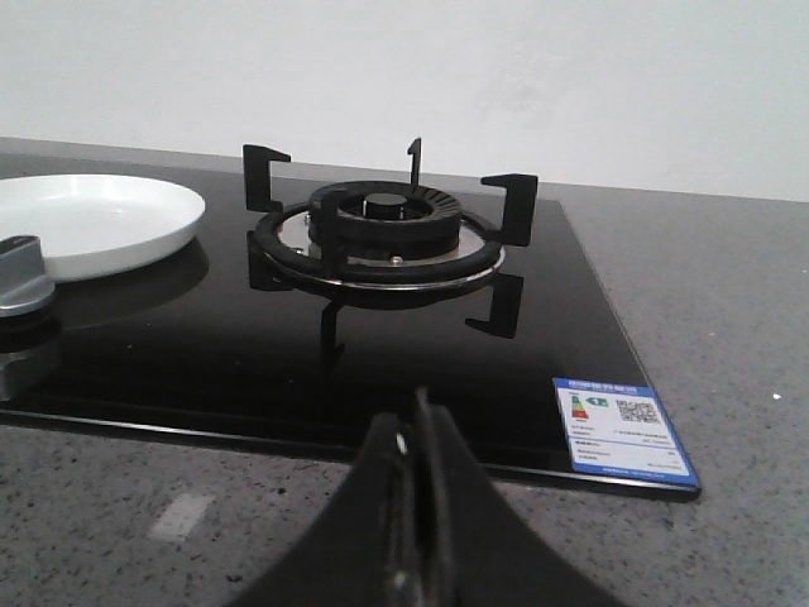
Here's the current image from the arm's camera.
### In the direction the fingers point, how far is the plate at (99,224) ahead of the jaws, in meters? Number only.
0.340

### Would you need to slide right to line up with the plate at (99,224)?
No.

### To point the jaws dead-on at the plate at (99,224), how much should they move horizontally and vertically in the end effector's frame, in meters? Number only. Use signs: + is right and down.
-0.223, 0.044

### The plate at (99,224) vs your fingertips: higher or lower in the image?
Higher.

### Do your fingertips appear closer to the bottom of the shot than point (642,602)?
No.

